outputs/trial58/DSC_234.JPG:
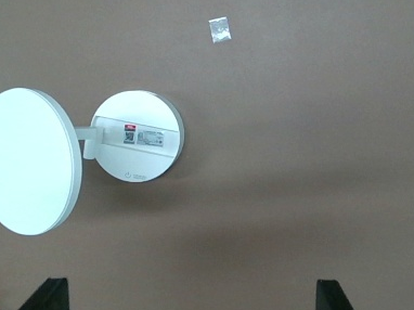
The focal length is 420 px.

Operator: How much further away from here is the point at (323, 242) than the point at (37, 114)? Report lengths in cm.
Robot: 24 cm.
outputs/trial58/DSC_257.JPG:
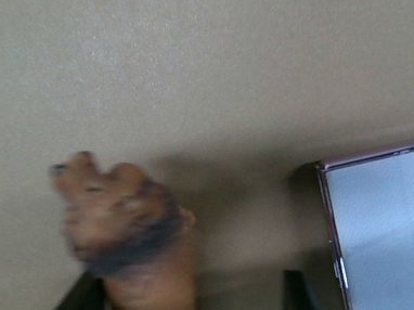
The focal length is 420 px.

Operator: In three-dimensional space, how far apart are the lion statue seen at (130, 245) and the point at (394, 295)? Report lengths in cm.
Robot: 11 cm.
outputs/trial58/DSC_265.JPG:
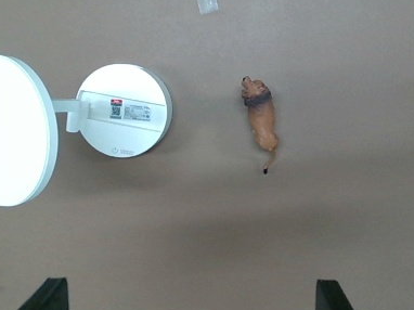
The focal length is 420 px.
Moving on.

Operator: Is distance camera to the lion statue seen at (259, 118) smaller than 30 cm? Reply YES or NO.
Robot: NO.
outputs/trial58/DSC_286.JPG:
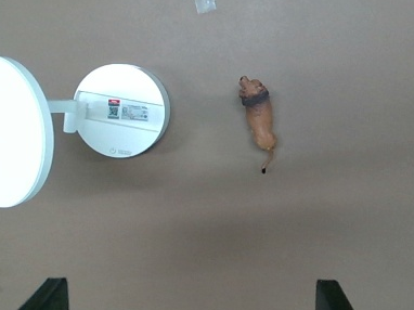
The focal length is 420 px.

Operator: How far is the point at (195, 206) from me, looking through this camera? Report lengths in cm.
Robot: 57 cm.
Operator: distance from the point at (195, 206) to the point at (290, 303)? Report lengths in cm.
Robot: 19 cm.
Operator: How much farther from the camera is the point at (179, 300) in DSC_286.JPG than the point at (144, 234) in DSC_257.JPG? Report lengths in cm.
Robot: 48 cm.
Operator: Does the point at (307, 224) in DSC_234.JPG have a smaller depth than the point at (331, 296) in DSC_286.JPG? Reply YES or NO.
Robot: NO.
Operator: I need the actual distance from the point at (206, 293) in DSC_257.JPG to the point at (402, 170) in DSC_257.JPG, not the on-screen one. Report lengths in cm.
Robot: 10 cm.
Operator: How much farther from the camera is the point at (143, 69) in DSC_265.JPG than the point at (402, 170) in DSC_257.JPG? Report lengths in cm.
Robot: 36 cm.
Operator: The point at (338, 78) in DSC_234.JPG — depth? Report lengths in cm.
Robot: 53 cm.
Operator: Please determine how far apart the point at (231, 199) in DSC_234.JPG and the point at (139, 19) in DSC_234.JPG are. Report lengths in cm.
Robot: 27 cm.
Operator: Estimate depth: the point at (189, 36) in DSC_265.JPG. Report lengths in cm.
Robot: 53 cm.
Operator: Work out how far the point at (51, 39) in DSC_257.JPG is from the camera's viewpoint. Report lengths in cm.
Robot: 18 cm.
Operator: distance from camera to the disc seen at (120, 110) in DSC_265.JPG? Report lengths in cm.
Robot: 53 cm.
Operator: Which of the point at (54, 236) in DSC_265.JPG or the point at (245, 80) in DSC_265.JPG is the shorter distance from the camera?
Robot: The point at (245, 80) in DSC_265.JPG.
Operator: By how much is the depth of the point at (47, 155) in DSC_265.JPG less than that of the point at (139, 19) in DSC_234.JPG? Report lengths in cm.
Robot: 24 cm.
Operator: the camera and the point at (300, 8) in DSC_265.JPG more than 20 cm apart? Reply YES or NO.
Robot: YES.
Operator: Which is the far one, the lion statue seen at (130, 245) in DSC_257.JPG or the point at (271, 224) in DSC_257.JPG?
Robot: The point at (271, 224) in DSC_257.JPG.
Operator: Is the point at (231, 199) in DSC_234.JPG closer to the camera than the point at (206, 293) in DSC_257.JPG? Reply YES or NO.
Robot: NO.
